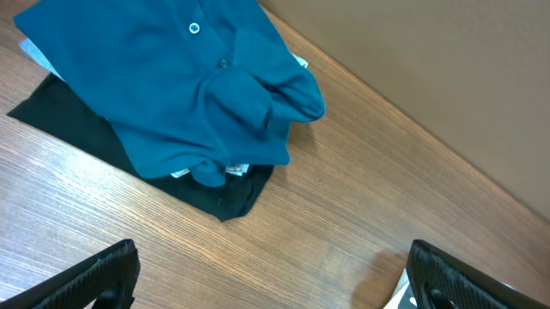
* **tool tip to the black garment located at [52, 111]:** 35.2 cm.
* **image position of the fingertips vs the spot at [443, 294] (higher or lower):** Higher.
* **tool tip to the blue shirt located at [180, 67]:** 24.8 cm.
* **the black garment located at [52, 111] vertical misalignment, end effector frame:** Down: 2.3 cm.
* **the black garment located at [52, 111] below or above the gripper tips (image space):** Above.
